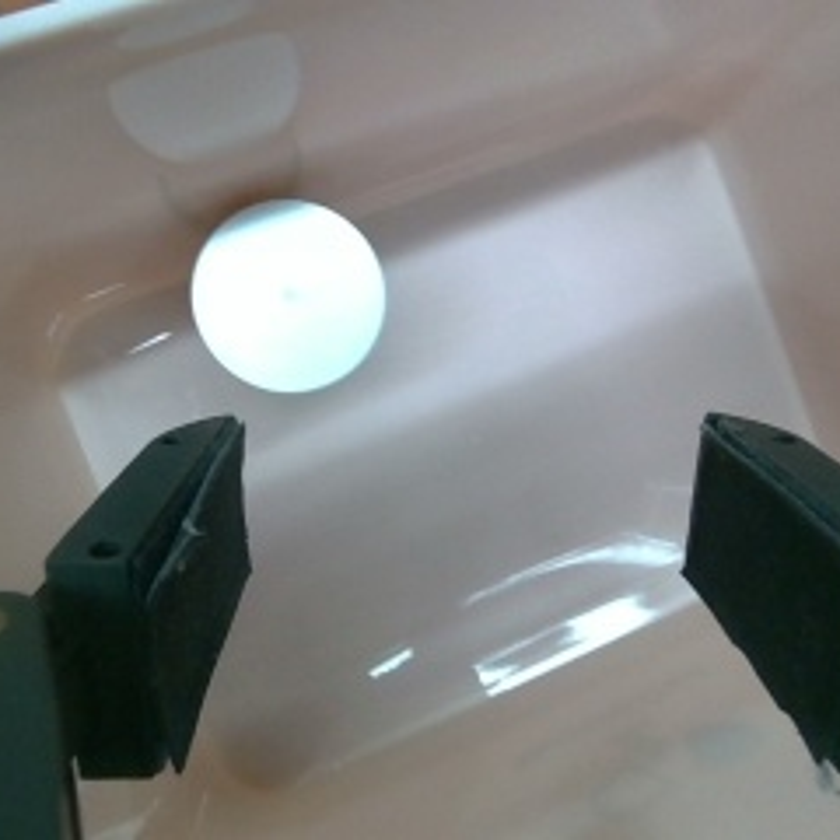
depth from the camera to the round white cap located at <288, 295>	6.2 inches
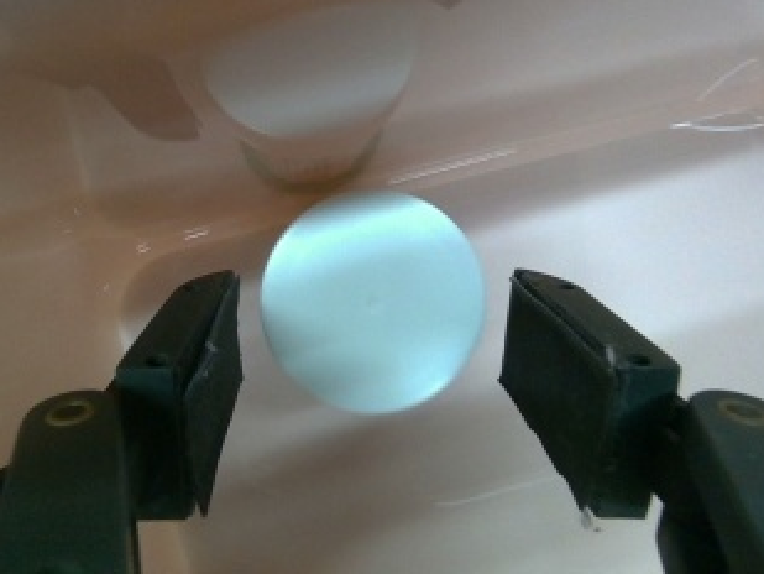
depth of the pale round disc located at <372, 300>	3.8 inches
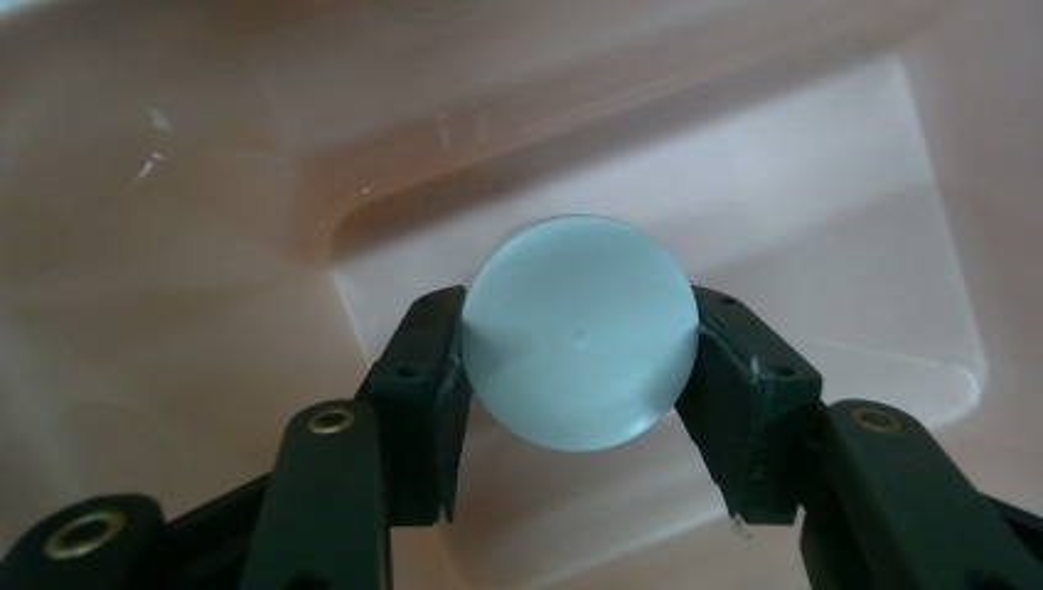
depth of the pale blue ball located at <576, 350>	3.3 inches
